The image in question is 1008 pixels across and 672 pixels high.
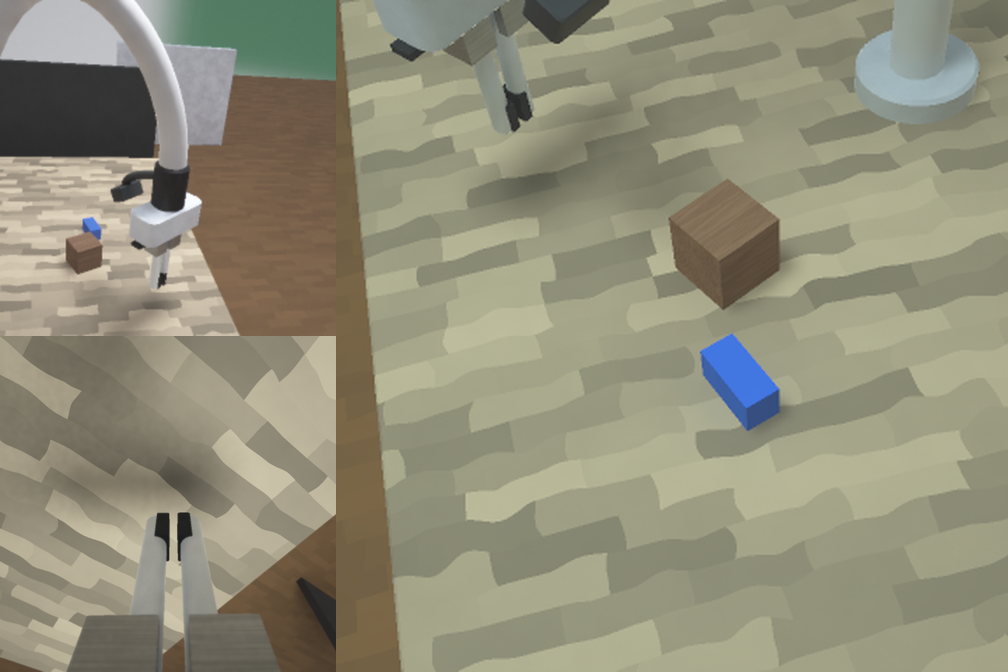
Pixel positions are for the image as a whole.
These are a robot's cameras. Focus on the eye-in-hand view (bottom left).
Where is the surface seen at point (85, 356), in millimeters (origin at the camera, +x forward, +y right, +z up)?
(151, -52, 93)

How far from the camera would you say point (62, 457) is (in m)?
0.18

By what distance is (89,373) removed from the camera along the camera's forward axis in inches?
6.12

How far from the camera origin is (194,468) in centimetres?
18.3

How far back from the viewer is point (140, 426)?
0.557 ft

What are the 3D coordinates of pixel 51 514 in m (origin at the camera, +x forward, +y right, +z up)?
(0.209, -0.101, -0.009)

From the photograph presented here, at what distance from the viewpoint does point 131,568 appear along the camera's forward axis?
0.23 metres

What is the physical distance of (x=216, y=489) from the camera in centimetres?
19.1

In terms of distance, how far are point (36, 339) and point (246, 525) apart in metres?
0.20

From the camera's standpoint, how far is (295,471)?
0.593ft

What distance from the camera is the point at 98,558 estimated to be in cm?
23.1

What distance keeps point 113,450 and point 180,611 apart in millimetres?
190

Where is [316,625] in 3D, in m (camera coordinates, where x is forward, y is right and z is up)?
(1.348, 0.873, -0.707)

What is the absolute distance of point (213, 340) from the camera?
143mm

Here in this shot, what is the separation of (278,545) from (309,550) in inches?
41.81

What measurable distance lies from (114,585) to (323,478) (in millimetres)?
218
